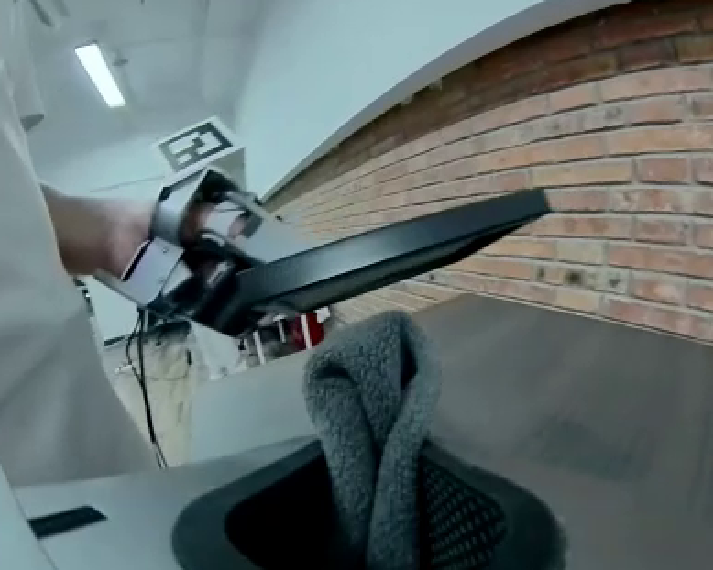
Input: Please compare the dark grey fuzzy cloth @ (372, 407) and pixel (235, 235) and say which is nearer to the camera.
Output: The dark grey fuzzy cloth @ (372, 407).
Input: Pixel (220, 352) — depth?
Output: 2067 mm.
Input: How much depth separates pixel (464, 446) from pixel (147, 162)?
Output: 2718 mm.
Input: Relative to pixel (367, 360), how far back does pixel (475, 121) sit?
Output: 618 mm.
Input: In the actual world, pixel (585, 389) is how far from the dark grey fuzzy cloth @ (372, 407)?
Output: 418 mm.
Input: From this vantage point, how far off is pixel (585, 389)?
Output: 316 mm.
